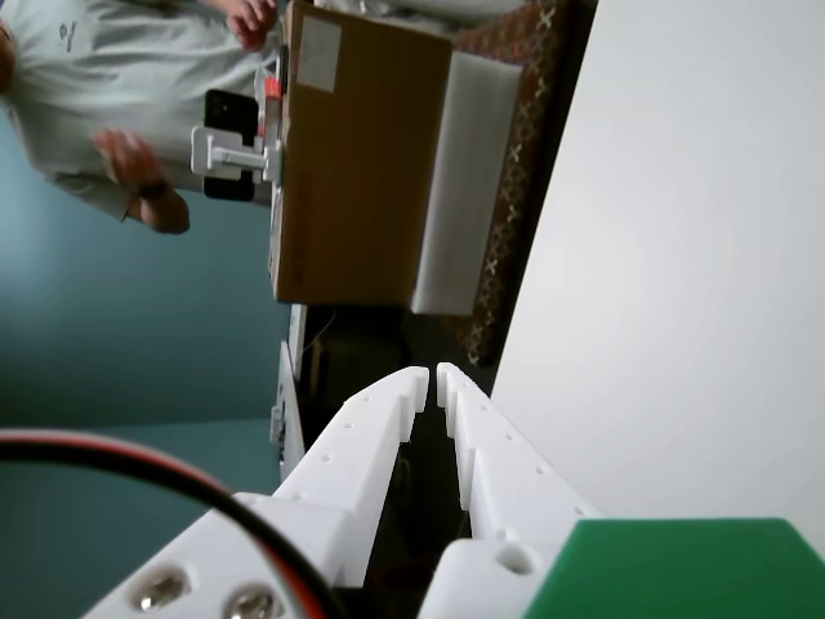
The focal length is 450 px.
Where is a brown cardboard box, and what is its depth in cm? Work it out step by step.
Pixel: (368, 80)
Edges: (285, 151), (432, 160)
Apparent size = √((432 − 285)² + (160 − 151)²) = 147 px
Actual size ≈ 22.2 cm
Depth = focal length × actual size / apparent size = 450 × 22.2 / 147 = 68.0 cm
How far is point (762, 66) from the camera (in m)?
0.222
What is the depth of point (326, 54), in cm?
60.7
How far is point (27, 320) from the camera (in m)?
2.192
